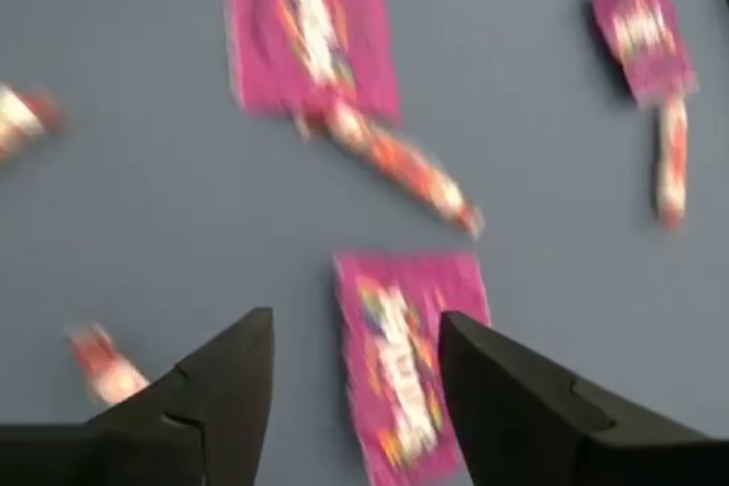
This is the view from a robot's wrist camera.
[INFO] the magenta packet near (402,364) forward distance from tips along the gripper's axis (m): 0.06
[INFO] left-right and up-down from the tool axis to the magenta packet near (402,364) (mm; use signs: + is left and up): [-23, -52]
